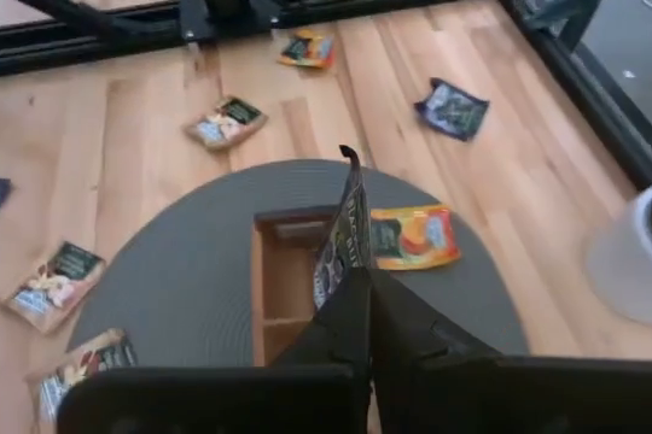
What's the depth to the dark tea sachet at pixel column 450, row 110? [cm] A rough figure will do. Looks like 43 centimeters.
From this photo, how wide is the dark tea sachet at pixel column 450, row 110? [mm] Just about 65 millimeters.
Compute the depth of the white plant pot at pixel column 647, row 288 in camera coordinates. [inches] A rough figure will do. Around 11 inches.
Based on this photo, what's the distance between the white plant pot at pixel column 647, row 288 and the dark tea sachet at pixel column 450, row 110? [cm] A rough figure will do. Approximately 25 centimeters.
